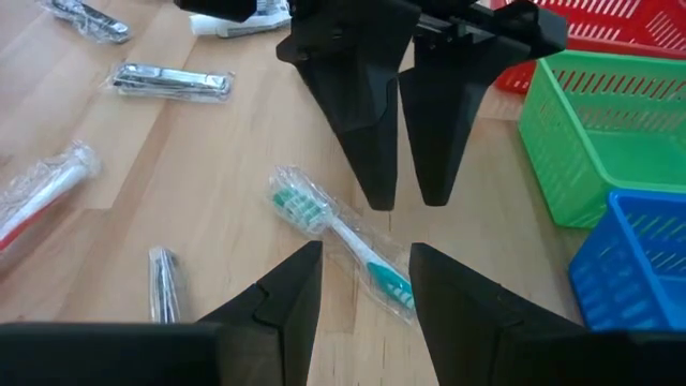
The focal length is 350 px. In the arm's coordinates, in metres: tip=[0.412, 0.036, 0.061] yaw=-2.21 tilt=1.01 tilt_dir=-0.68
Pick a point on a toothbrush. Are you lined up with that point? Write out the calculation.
Toothbrush: at (308, 212)
Where the gripper would land if it went straight down: (351, 326)
Offset right in the image ~ -0.025 m
Offset up in the image ~ 0.057 m
Image right, in the arm's axes = (cos(yaw), sin(yaw)) = (cos(-2.21), sin(-2.21)) = (-0.597, -0.803)
Image up, in the arm's axes = (-sin(yaw), cos(yaw)) = (0.803, -0.597)
Move = offset right * image right + offset up * image up = -0.025 * (-0.597, -0.803) + 0.057 * (0.803, -0.597) = (0.061, -0.014) m
Goal = tip + move = (0.412, 0.036) + (0.061, -0.014) = (0.473, 0.022) m
Distance to move = sqrt(0.061**2 + (-0.014)**2) = 0.063 m
Lined up (within 0.02 m)? 0.063 >= 0.02, so no
